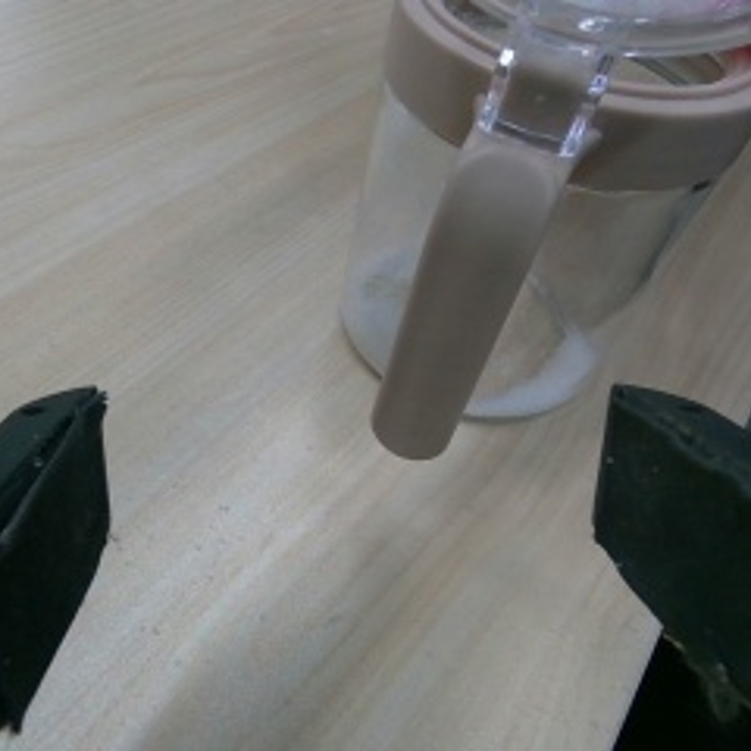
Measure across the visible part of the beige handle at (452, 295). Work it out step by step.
Real size ≈ 1.7 cm
Opposite edges: (415, 280), (505, 316)
Size in the image = √((505 - 415)² + (316 - 280)²) = 97 px
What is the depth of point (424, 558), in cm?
15.8
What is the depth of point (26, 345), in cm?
18.6
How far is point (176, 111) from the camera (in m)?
0.28
